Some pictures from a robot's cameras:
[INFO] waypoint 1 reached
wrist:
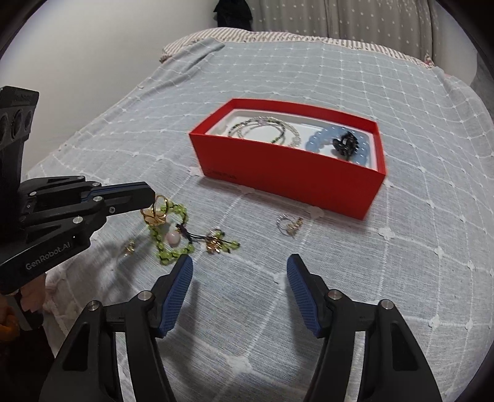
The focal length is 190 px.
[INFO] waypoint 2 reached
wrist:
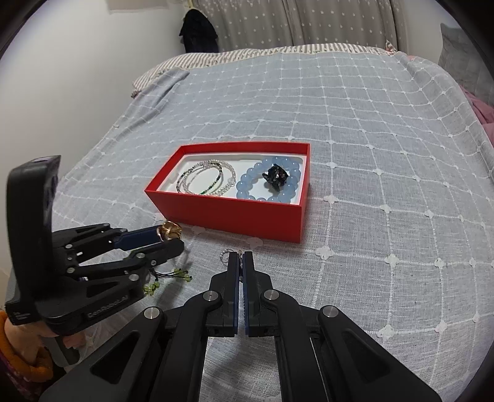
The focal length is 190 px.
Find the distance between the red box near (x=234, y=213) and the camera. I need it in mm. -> roughly 193 millimeters
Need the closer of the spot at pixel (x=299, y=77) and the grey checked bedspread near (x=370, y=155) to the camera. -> the grey checked bedspread near (x=370, y=155)
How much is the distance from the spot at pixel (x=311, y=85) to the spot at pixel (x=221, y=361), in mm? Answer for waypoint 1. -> roughly 609 millimeters
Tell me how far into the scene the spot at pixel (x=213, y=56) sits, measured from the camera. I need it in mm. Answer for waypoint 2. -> roughly 814 millimeters
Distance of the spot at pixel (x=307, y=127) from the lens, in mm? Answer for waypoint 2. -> roughly 359 millimeters
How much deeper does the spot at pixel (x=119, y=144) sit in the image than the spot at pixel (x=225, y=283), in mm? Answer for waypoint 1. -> roughly 211 millimeters
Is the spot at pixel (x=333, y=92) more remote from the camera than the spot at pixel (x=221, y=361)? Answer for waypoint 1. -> yes
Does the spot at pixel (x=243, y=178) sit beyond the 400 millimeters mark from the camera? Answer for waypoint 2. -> no
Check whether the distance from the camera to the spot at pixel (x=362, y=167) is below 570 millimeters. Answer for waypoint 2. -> yes
